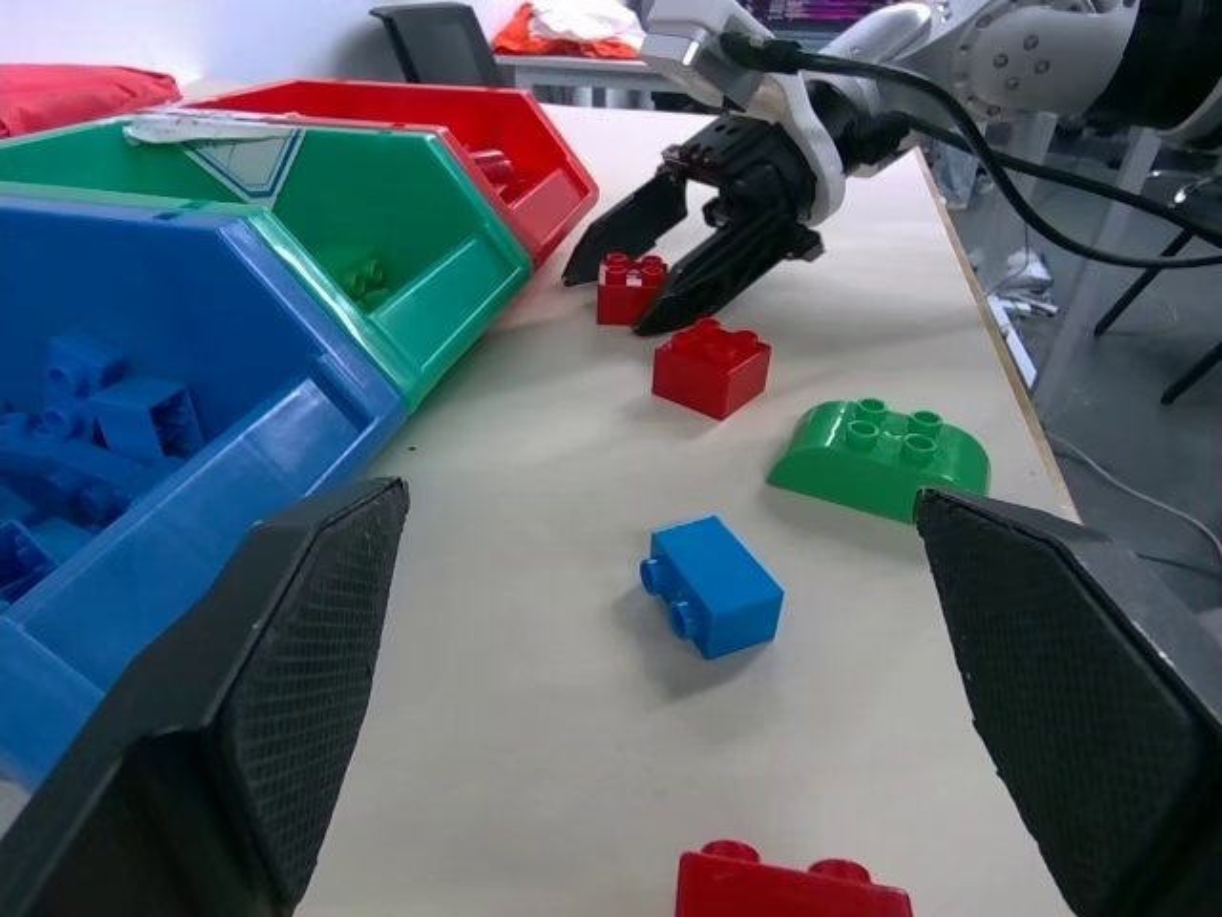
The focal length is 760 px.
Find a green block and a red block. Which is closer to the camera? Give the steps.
Green block: pixel (863, 457), depth ~ 21.9 cm
Red block: pixel (711, 371), depth ~ 26.4 cm
Comparison: 21.9 < 26.4
Answer: green block
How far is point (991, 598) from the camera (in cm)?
8.4
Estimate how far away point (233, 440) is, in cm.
16.6
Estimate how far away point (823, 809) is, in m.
0.144
